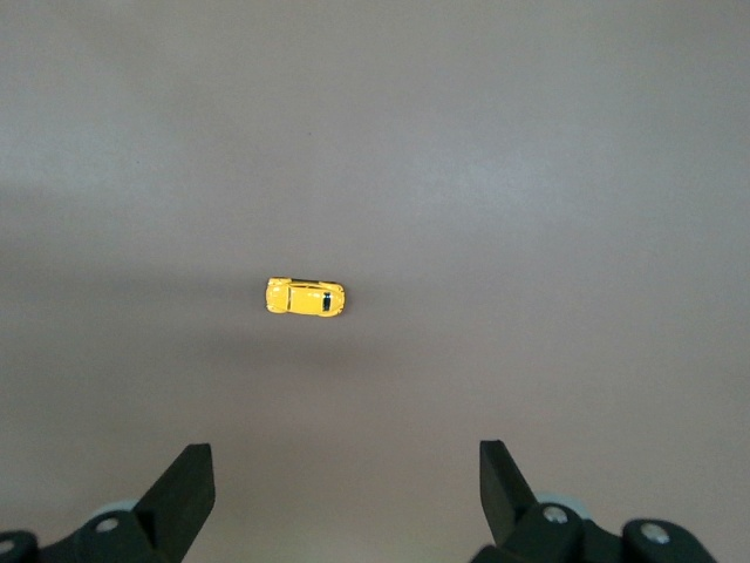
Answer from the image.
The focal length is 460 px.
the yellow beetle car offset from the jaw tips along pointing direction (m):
0.43
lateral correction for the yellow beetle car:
left
